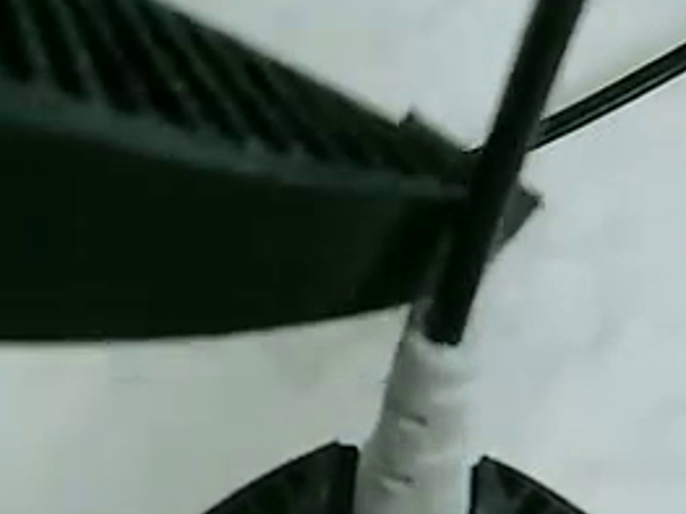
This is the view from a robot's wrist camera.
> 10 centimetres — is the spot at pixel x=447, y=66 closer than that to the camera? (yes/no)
no
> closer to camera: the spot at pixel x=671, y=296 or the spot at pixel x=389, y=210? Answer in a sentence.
The spot at pixel x=389, y=210 is closer to the camera.
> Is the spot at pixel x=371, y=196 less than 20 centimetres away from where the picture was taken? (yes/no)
yes
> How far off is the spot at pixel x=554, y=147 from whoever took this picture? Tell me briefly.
Estimated at 25.3 centimetres.
